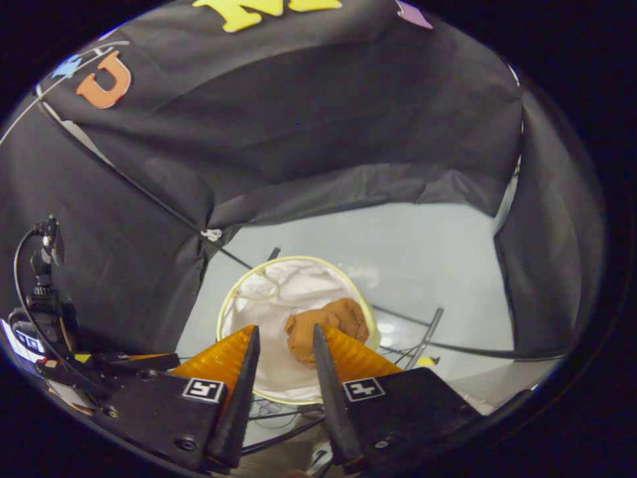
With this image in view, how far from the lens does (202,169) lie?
78.6 cm

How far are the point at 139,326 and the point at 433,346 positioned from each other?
1525 millimetres

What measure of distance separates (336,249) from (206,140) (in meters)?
0.742

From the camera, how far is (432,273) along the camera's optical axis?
28.74 inches

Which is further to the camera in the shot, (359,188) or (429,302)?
(359,188)

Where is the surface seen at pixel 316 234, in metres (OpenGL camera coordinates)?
(-0.007, 0.027, -1.019)

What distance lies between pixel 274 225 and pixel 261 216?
0.307ft

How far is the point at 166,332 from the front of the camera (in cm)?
106.0

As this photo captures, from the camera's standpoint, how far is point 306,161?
32.68 inches

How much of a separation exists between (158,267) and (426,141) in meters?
1.521

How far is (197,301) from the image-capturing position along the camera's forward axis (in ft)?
3.994

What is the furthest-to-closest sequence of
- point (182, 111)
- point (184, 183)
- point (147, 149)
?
point (184, 183) → point (147, 149) → point (182, 111)

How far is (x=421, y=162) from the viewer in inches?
31.81

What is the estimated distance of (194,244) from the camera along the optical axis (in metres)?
1.173

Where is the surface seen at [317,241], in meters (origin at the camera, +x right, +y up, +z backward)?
(-0.004, -0.016, -0.997)

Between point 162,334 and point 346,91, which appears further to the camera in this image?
point 162,334

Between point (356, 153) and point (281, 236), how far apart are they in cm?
60.1

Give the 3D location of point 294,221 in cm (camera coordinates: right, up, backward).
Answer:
(-12.5, 10.4, -110.8)

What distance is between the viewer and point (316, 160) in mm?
833

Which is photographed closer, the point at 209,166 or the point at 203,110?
the point at 203,110

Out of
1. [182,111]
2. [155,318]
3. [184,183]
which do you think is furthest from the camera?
[155,318]

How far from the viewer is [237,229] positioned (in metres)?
1.203

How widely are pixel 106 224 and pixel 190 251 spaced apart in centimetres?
62.1
